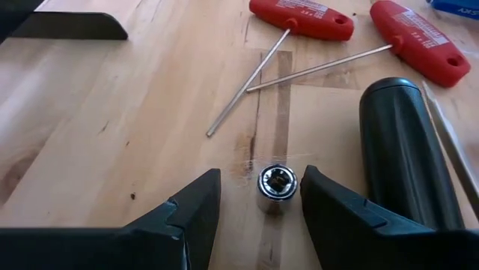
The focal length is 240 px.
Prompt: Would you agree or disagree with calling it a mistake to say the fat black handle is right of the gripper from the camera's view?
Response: Disagree

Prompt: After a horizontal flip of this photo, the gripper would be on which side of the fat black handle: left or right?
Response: Right

